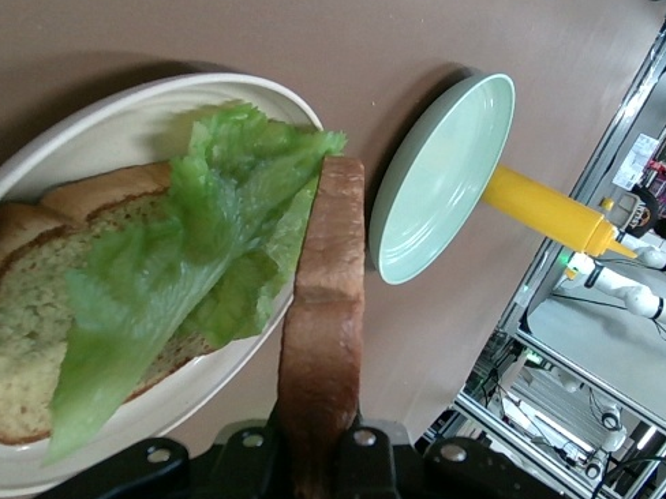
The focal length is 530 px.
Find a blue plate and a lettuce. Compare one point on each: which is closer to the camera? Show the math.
Blue plate: pixel (441, 168), depth ~ 48.1 cm
Lettuce: pixel (205, 270), depth ~ 20.6 cm
Compare the depths: 20.6 < 48.1
Closer to the camera: lettuce
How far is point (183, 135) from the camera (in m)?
0.217
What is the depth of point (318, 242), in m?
0.152
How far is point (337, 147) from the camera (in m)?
0.267
